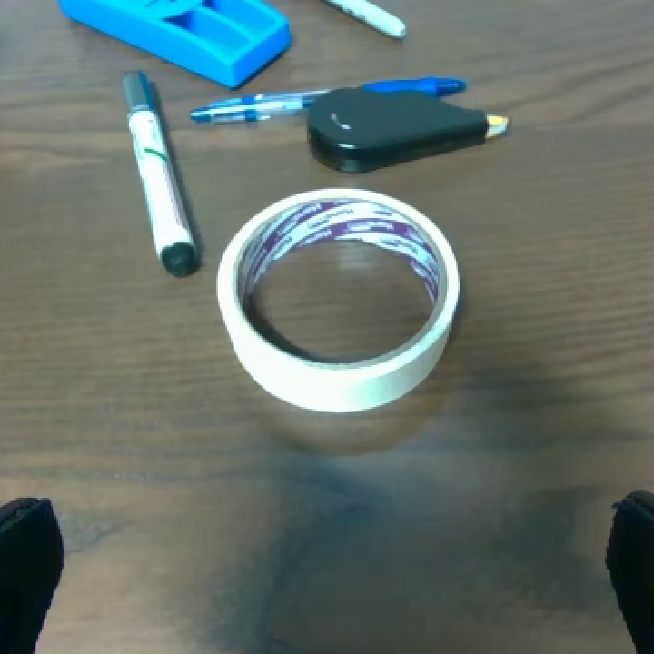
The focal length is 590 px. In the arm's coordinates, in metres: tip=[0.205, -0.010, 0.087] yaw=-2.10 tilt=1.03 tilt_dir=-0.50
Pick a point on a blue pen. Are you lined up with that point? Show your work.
Blue pen: pixel (253, 108)
Where the gripper would land if lowered vertically: (341, 627)
Offset right in the image ≈ -0.043 m
Offset up in the image ≈ 0.239 m
Image right, in the arm's axes = (cos(yaw), sin(yaw)) = (cos(-2.10), sin(-2.10)) = (-0.505, -0.863)
Image up, in the arm's axes = (-sin(yaw), cos(yaw)) = (0.863, -0.505)
Move = offset right · image right + offset up · image up = -0.043 · (-0.505, -0.863) + 0.239 · (0.863, -0.505) = (0.228, -0.084) m
Target = tip + move = (0.205, -0.010) + (0.228, -0.084) = (0.433, -0.094) m
Distance to move = √(0.228² + (-0.084)²) = 0.243 m
Lined up (within 0.02 m)? 0.243 ≥ 0.02, so no
